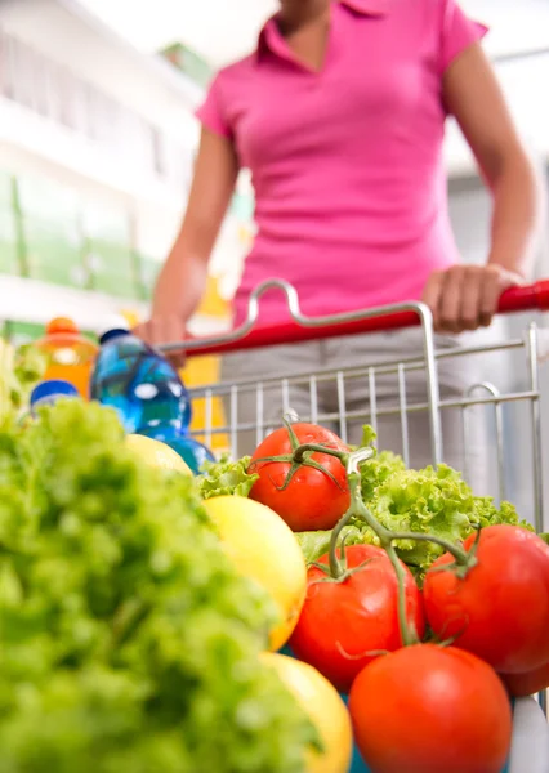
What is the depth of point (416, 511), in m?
0.561
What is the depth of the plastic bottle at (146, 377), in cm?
87.9
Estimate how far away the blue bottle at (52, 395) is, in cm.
85.5
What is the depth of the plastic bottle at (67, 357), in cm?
115.5
